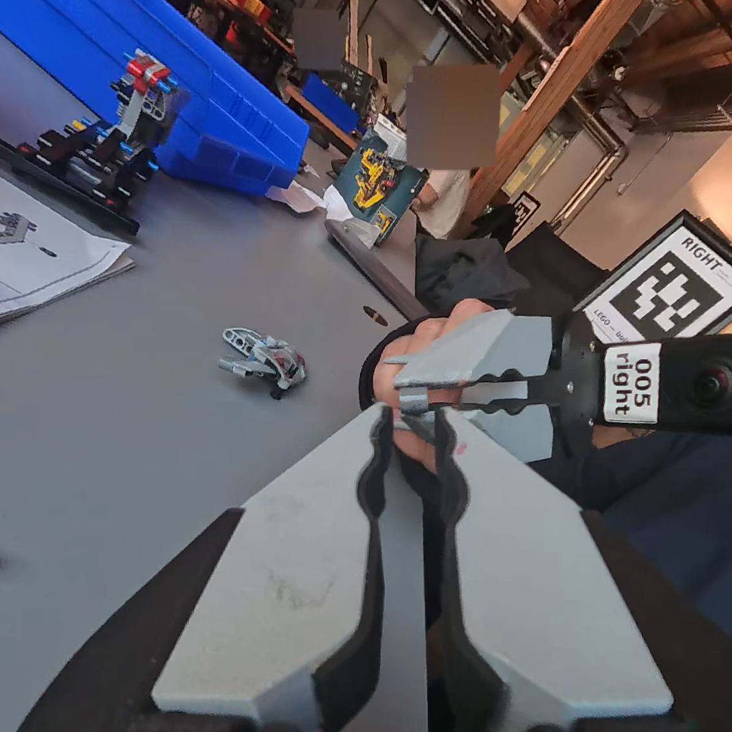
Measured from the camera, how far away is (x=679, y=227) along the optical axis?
106.0 centimetres

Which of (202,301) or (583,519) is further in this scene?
(202,301)

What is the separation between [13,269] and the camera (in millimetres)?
286

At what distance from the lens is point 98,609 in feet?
0.54

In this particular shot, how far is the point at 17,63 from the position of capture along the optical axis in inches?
21.29

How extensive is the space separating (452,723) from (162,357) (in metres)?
0.26

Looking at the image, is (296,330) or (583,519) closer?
(583,519)

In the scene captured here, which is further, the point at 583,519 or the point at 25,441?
the point at 25,441

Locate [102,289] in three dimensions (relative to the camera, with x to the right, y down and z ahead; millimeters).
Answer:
(-147, -38, 323)

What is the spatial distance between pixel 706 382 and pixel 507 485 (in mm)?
180

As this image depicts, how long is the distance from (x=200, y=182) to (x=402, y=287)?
31.1 cm

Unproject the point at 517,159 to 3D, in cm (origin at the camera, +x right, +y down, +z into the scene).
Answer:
(107.7, -137.1, 379.5)

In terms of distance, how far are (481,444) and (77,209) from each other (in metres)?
0.36

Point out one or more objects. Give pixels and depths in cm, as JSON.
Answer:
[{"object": "partial model", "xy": [104, 145], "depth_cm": 42.1}, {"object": "blue bin", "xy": [81, 11], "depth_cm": 53.9}]

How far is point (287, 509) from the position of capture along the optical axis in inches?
3.69

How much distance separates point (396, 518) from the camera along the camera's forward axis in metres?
0.31

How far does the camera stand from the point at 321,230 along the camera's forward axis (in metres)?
0.79

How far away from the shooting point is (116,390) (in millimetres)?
258
